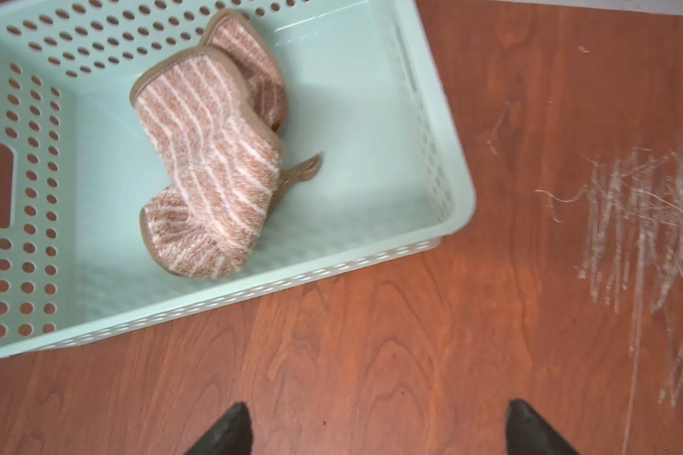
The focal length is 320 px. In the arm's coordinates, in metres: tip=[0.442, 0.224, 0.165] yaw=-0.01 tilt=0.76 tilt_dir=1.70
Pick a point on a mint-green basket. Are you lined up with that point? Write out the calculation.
Mint-green basket: at (51, 278)
Spot straight below the gripper: (413, 376)
Error right in the image ≈ -0.298 m
Error up in the image ≈ 0.066 m
Image right, in the arm's axes = (cos(yaw), sin(yaw)) = (cos(-0.01), sin(-0.01)) = (1.000, -0.010)
Image up, in the arm's axes = (-sin(yaw), cos(yaw)) = (0.010, 1.000)
Move = error right × image right + error up × image up = -0.298 × (1.000, -0.010) + 0.066 × (0.010, 1.000) = (-0.297, 0.069) m
New position = tip + move = (0.442, 0.224) + (-0.297, 0.069) = (0.145, 0.293) m
Length of the move = √((-0.297)² + 0.069²) = 0.305 m
Lined up (within 0.02 m)? 0.305 ≥ 0.02, so no
